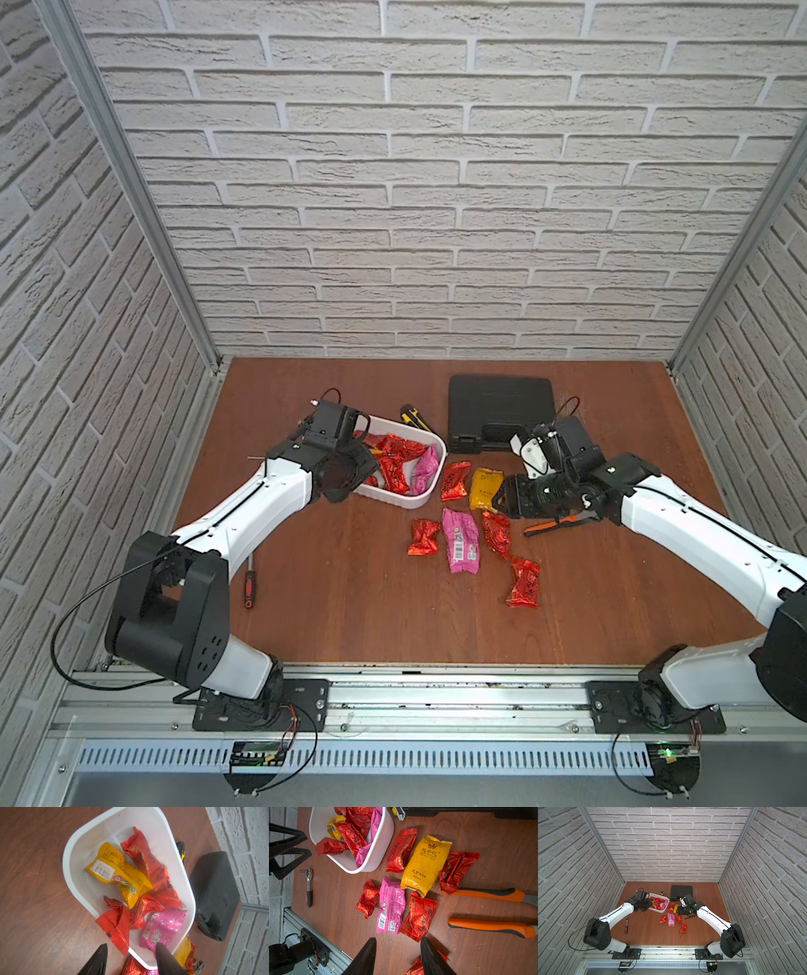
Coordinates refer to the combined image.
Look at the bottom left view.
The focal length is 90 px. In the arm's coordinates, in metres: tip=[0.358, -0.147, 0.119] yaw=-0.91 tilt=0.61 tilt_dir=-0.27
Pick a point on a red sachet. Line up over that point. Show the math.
Red sachet: at (116, 925)
Spot straight below the gripper: (124, 936)
Offset right in the picture ≈ -0.008 m
Offset up in the picture ≈ 0.014 m
Picture right, in the arm's axes = (cos(yaw), sin(yaw)) = (cos(-0.91), sin(-0.91)) = (0.614, -0.790)
Picture up, in the arm's axes = (-sin(yaw), cos(yaw)) = (0.790, 0.614)
Move = offset right * picture right + offset up * picture up = -0.008 * (0.614, -0.790) + 0.014 * (0.790, 0.614) = (0.006, 0.015) m
Target = tip + move = (0.358, -0.147) + (0.006, 0.015) = (0.364, -0.132) m
Distance to move = sqrt(0.006^2 + 0.015^2) = 0.016 m
Already lined up (within 0.02 m)? 0.016 < 0.02, so yes
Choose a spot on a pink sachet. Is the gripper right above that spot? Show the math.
Pink sachet: at (161, 927)
Spot straight below the gripper: (124, 936)
Offset right in the picture ≈ 0.109 m
Offset up in the picture ≈ -0.035 m (measured in the arm's xy plane; from this camera angle, the point appears above the landing spot)
Picture right, in the arm's axes = (cos(yaw), sin(yaw)) = (cos(-0.91), sin(-0.91)) = (0.614, -0.790)
Picture up, in the arm's axes = (-sin(yaw), cos(yaw)) = (0.790, 0.614)
Move = offset right * picture right + offset up * picture up = 0.109 * (0.614, -0.790) + (-0.035) * (0.790, 0.614) = (0.039, -0.108) m
Target = tip + move = (0.358, -0.147) + (0.039, -0.108) = (0.397, -0.255) m
Distance to move = sqrt(0.039^2 + (-0.108)^2) = 0.115 m
Lined up (within 0.02 m)? 0.115 >= 0.02, so no
